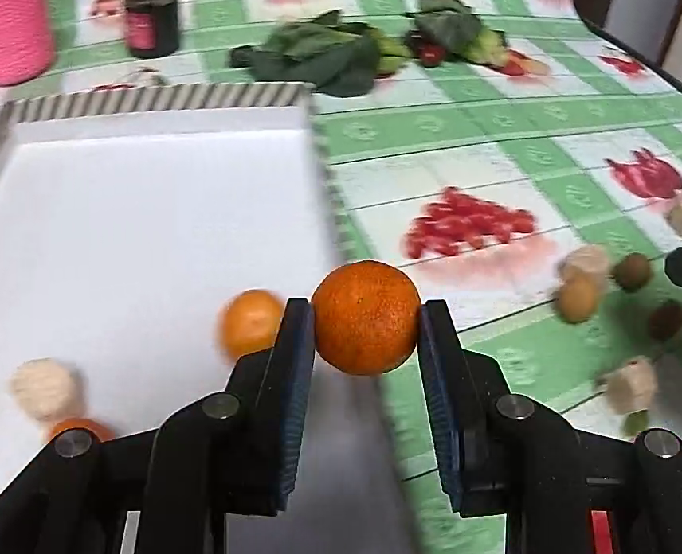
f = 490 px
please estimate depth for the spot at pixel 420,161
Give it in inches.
About 12.0 in.
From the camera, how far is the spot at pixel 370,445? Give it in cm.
About 18.1 cm.
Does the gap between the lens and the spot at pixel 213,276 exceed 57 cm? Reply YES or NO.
NO.
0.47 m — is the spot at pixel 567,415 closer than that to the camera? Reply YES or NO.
YES.
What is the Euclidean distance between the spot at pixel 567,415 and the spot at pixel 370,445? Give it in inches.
About 3.5 in.
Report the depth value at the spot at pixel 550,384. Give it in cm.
About 20.6 cm.
